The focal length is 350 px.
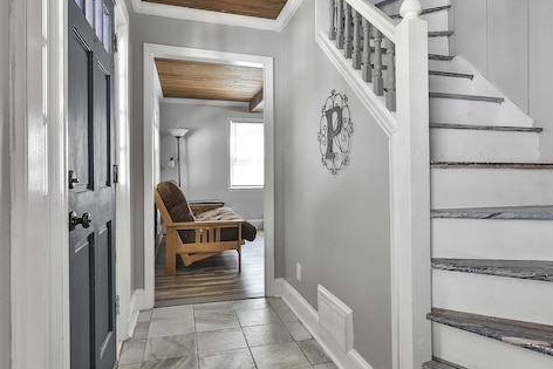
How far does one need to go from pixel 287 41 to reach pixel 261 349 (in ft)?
8.35

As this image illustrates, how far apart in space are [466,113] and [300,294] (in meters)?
1.82

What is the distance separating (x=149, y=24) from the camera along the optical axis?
10.0 ft

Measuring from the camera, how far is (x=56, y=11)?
1137 mm

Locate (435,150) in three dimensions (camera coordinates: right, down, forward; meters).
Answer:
(0.76, -0.16, 1.62)

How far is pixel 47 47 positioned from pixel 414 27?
4.29 feet

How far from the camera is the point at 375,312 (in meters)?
1.70

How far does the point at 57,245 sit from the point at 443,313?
1.42 meters

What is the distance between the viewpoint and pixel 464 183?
1.52 meters

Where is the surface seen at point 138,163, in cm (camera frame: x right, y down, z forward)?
(-116, -18, 303)

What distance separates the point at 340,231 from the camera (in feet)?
6.86

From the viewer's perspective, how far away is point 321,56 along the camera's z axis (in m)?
2.37

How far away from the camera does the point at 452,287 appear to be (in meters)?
1.37

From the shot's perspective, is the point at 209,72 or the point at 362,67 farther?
the point at 209,72

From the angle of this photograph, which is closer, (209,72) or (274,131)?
(274,131)

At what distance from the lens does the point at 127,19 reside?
2.61 metres

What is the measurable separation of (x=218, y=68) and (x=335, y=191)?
3334mm

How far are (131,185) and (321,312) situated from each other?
1782mm

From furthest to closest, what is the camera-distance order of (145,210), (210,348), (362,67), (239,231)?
1. (239,231)
2. (145,210)
3. (210,348)
4. (362,67)

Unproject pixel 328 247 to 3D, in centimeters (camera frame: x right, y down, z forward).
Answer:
(35, 41, 226)

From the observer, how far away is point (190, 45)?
315 cm

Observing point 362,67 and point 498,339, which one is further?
point 362,67

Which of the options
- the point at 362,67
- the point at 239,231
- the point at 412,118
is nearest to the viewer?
the point at 412,118
